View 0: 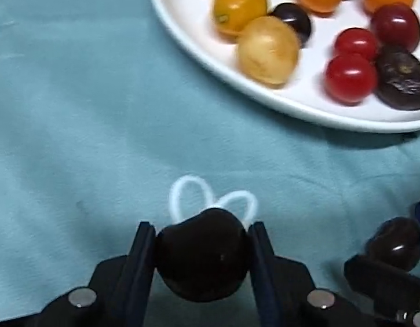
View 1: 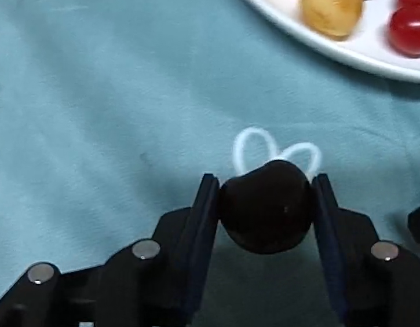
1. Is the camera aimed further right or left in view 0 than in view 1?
Right.
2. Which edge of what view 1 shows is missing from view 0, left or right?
Left.
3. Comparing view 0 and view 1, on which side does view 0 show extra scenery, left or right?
Right.
